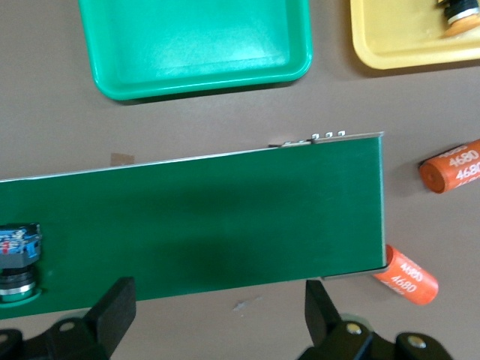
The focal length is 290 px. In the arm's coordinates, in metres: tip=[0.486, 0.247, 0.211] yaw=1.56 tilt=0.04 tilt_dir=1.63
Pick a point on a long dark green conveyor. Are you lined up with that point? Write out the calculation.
Long dark green conveyor: at (220, 221)
Going straight down, the gripper lands at: (224, 221)
Error right in the picture ~ -0.004 m
Error up in the picture ~ 0.001 m
Picture right, in the arm's axes = (cos(yaw), sin(yaw)) = (cos(1.56), sin(1.56)) = (0.011, 1.000)
Picture up, in the arm's axes = (-sin(yaw), cos(yaw)) = (-1.000, 0.011)
Move = error right * picture right + error up * picture up = -0.004 * (0.011, 1.000) + 0.001 * (-1.000, 0.011) = (-0.001, -0.004) m
Target = tip + move = (0.486, 0.247) + (-0.001, -0.004) = (0.485, 0.243) m
Length of the move = sqrt((-0.001)**2 + (-0.004)**2) = 0.004 m
Lined up (within 0.02 m)? 0.004 < 0.02, so yes
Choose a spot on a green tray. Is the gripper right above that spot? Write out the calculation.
Green tray: at (152, 48)
Going straight down, the gripper lands at: (224, 221)
Error right in the picture ~ -0.084 m
Error up in the picture ~ 0.199 m
Picture right, in the arm's axes = (cos(yaw), sin(yaw)) = (cos(1.56), sin(1.56)) = (0.011, 1.000)
Picture up, in the arm's axes = (-sin(yaw), cos(yaw)) = (-1.000, 0.011)
Move = error right * picture right + error up * picture up = -0.084 * (0.011, 1.000) + 0.199 * (-1.000, 0.011) = (-0.200, -0.082) m
Target = tip + move = (0.486, 0.247) + (-0.200, -0.082) = (0.286, 0.165) m
Length of the move = sqrt((-0.200)**2 + (-0.082)**2) = 0.216 m
Lined up (within 0.02 m)? 0.216 >= 0.02, so no
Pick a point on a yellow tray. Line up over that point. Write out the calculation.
Yellow tray: at (397, 33)
Going straight down, the gripper lands at: (224, 221)
Error right in the picture ~ 0.218 m
Error up in the picture ~ 0.219 m
Picture right, in the arm's axes = (cos(yaw), sin(yaw)) = (cos(1.56), sin(1.56)) = (0.011, 1.000)
Picture up, in the arm's axes = (-sin(yaw), cos(yaw)) = (-1.000, 0.011)
Move = error right * picture right + error up * picture up = 0.218 * (0.011, 1.000) + 0.219 * (-1.000, 0.011) = (-0.217, 0.220) m
Target = tip + move = (0.486, 0.247) + (-0.217, 0.220) = (0.269, 0.467) m
Length of the move = sqrt((-0.217)**2 + 0.220**2) = 0.309 m
Lined up to begin with (within 0.02 m)? 0.309 >= 0.02, so no
